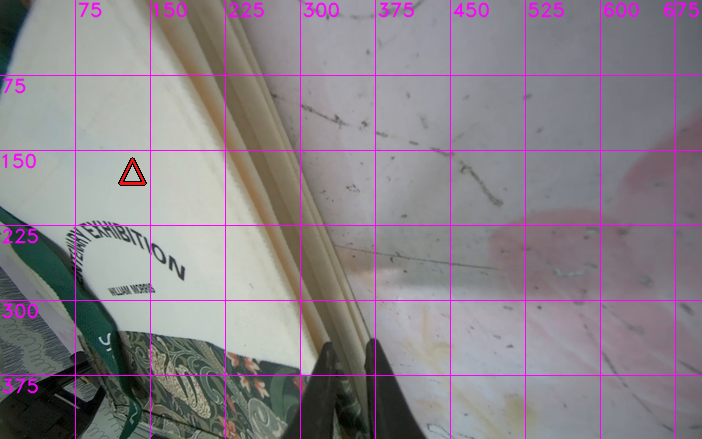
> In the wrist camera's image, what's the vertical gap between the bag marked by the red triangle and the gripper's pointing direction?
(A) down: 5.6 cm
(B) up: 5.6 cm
B
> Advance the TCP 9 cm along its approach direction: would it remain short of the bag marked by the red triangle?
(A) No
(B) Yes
A
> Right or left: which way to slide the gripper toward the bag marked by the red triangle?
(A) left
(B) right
A
